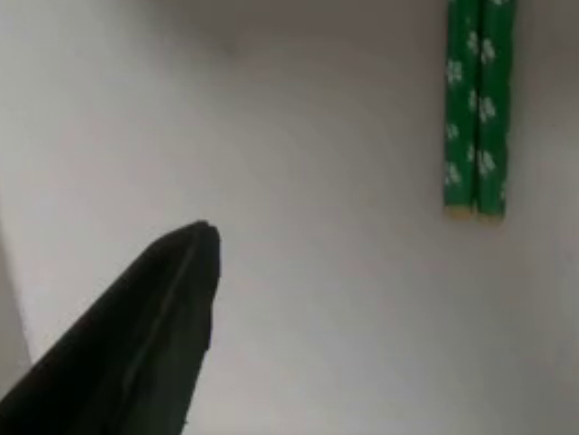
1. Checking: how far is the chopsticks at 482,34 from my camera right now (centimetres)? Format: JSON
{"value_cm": 14.7}
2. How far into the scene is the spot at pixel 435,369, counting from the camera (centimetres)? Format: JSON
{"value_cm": 18.3}
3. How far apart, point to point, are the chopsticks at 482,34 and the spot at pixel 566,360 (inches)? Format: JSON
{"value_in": 3.3}
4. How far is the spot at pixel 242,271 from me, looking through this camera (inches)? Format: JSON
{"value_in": 7.4}
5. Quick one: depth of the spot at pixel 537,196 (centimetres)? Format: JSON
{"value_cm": 16.1}
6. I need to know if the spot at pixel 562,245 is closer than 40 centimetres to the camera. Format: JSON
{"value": true}
